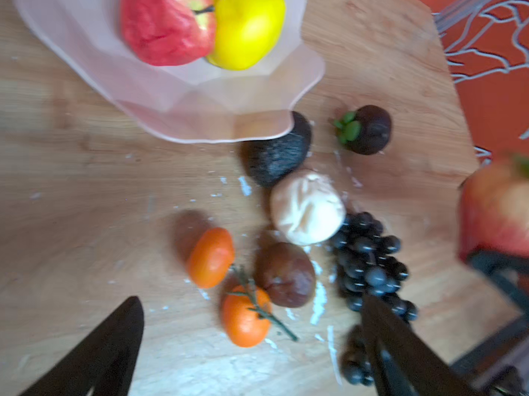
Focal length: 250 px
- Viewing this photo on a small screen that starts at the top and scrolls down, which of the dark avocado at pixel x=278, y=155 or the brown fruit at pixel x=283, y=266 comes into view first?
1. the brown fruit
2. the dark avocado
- 2.
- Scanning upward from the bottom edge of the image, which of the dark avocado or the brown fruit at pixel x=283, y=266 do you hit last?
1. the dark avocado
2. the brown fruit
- 1.
